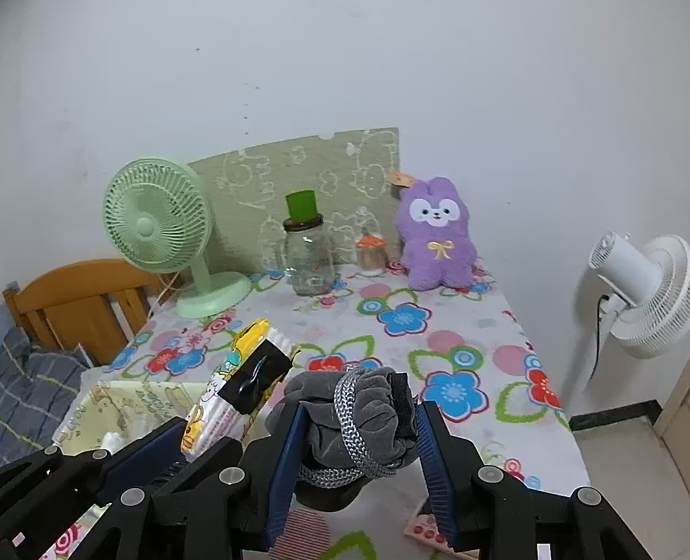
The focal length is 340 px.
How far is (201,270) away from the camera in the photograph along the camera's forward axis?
64.6 cm

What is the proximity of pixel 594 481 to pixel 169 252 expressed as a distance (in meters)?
1.362

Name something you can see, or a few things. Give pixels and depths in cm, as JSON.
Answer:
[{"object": "grey drawstring pouch", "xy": [357, 411], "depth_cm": 10.6}, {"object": "white floor fan", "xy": [648, 295], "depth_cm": 47.8}]

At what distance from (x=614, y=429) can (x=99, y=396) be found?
151.8 centimetres

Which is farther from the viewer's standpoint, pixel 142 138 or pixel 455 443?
pixel 142 138

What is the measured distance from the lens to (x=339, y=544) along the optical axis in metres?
0.217

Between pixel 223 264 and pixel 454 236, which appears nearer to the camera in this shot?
pixel 454 236

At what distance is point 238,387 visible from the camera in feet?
0.437

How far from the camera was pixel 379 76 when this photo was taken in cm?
56.8

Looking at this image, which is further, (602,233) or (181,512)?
(602,233)

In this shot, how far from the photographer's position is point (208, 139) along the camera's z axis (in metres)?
0.645

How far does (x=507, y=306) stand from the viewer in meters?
0.508

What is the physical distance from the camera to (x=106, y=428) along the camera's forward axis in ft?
0.957

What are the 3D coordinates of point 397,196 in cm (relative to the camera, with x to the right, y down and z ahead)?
(10.5, -17.2, 67.3)

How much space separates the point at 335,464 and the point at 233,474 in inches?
1.79

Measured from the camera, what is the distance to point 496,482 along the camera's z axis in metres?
0.065

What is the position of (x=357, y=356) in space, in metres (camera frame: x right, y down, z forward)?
(0.016, 0.104, 0.447)

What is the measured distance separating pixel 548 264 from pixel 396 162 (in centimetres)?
42.1
